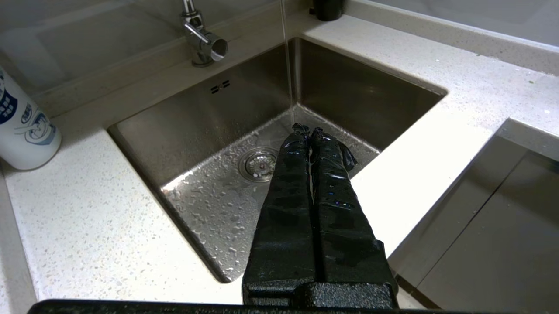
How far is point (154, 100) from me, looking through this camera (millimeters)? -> 537 mm
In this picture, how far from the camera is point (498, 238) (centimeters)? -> 58.9 cm
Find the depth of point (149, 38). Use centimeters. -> 57.1 cm
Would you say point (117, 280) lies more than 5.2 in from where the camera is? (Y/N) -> Y
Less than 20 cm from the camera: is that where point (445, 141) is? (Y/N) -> N
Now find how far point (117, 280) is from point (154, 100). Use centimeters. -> 34.3 cm
